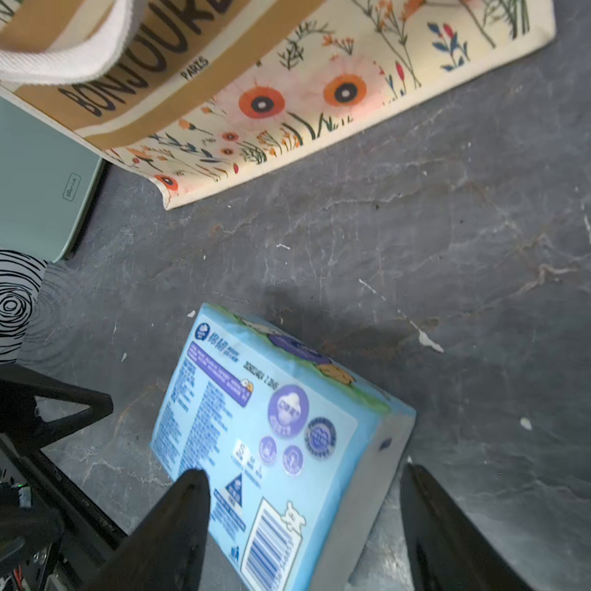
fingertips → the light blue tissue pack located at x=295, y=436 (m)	0.053
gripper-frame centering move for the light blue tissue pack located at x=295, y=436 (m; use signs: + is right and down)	[-0.005, 0.031]
